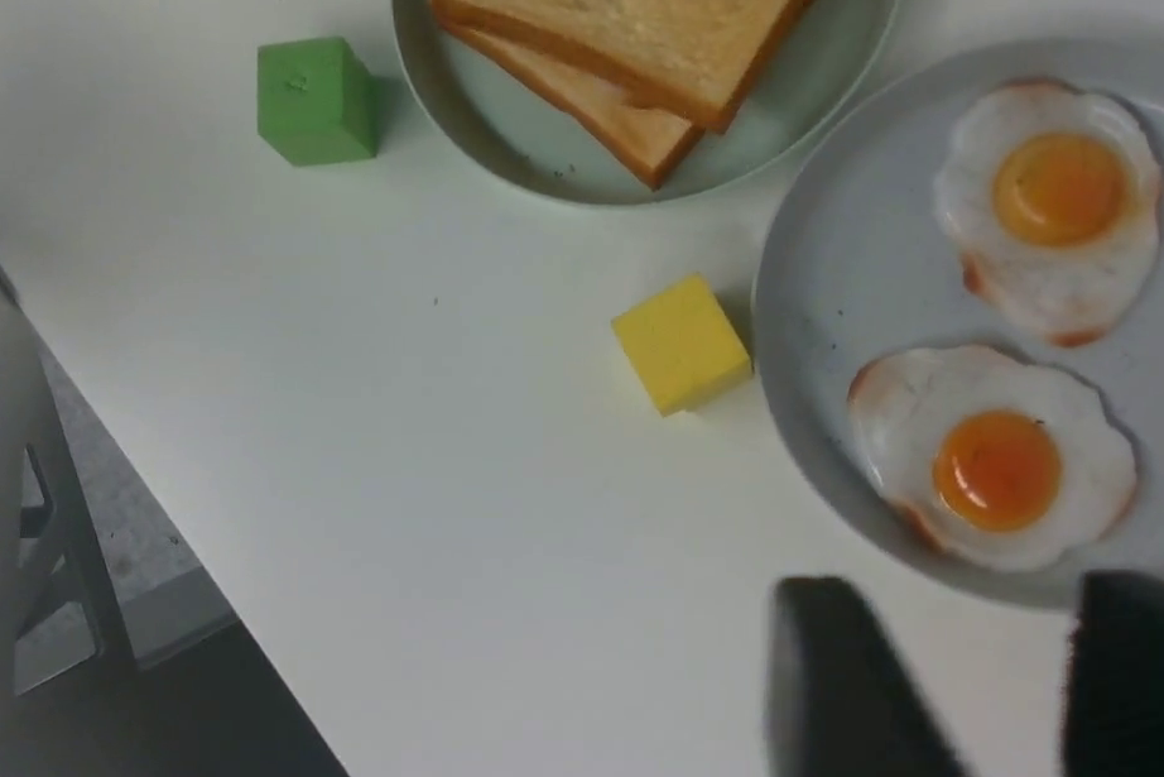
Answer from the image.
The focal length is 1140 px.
What's the as-the-crow-flies distance from the yellow cube located at 676,332 to the green block located at 316,86? (in cm) Round it. Digits only.
=> 17
How far away does the grey plate located at 861,292 sit from the point where this was shot? (in cm) Round it. Digits only.
=> 40
Let's figure out how wide the yellow cube is. (in cm) Round it. Digits only.
=> 3
What does the green block measure across? (in cm) Round it. Digits only.
=> 4
